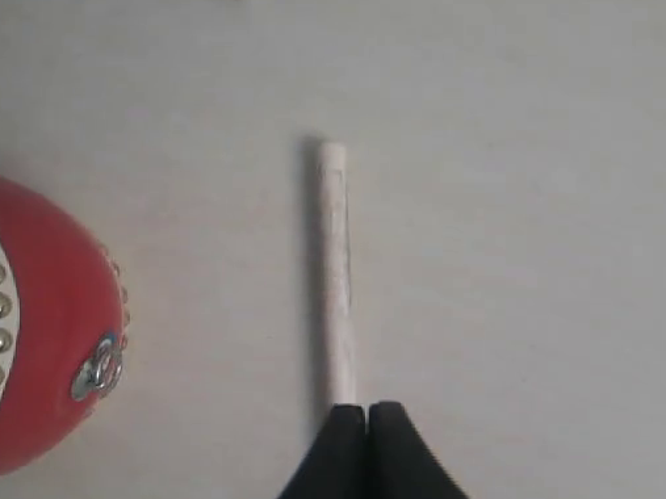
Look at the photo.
[request] If I crop a thin strip at a time from the left side, which of the red drum at (33,317) or the drumstick at (339,338) stays in the picture longer?
Options: the red drum | the drumstick
[reply] the drumstick
[request] If the red drum at (33,317) stays put and the drumstick at (339,338) is nudged so they touch, which way is the drumstick at (339,338) nudged, right or left, as the camera sees it?
Options: right | left
[reply] left
